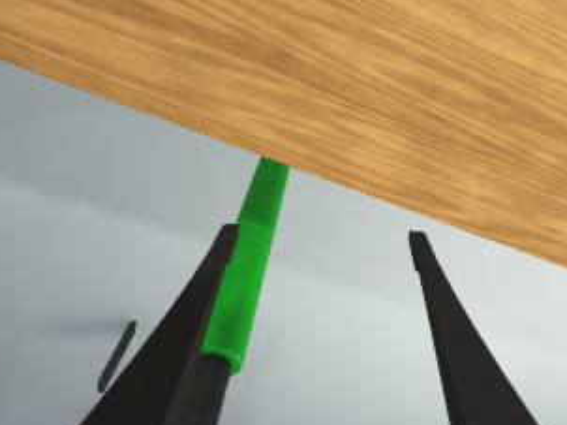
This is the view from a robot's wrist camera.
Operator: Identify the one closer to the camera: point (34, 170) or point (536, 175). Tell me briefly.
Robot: Going with point (536, 175).
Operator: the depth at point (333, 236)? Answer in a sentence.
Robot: The camera is 1.71 m from point (333, 236).
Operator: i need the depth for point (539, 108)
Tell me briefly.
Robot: Approximately 0.32 m.
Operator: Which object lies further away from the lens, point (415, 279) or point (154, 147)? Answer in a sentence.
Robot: That's point (415, 279).
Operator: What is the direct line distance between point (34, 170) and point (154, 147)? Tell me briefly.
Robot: 0.55 m
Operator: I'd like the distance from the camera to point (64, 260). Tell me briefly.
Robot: 2.05 m or so.
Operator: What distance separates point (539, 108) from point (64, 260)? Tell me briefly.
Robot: Somewhere around 2.19 m.
